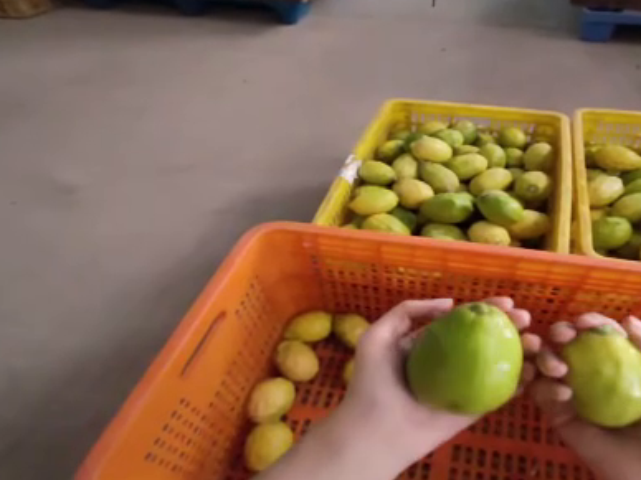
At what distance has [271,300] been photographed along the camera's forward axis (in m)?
0.791

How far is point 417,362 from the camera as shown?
281mm

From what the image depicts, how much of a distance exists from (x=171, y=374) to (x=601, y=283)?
50.4cm

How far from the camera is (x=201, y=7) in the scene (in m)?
2.030

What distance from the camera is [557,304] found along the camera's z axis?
681 millimetres

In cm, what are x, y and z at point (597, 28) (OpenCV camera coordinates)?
(98.5, -99.9, 166.3)

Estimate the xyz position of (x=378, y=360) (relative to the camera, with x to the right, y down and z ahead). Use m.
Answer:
(0.034, 0.087, 0.293)

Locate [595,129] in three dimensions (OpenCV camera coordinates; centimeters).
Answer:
(54.7, -29.1, 95.1)

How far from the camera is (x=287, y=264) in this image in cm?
78.7

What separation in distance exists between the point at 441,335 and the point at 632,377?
97 mm

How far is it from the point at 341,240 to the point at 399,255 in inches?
3.07

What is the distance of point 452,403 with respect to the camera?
0.267m

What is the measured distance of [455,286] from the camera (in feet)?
2.311

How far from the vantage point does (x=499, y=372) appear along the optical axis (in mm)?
265

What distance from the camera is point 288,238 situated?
707 mm

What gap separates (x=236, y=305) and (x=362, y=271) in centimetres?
18.1
